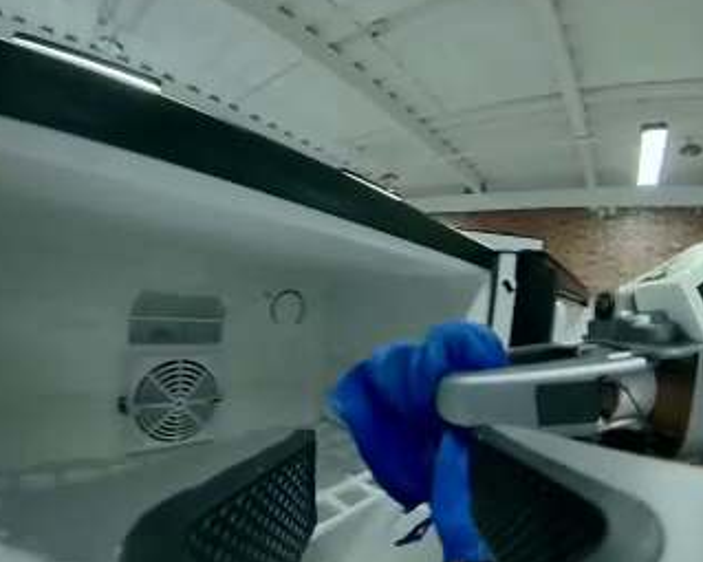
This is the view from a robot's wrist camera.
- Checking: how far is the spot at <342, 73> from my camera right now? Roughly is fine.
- 2.3 meters
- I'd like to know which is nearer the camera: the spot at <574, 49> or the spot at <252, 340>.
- the spot at <252, 340>
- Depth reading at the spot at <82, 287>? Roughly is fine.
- 0.2 meters
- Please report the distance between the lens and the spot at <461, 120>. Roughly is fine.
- 2.8 meters
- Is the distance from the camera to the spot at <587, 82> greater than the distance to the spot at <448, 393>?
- yes
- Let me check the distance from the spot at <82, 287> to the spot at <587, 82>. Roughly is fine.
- 3.0 meters
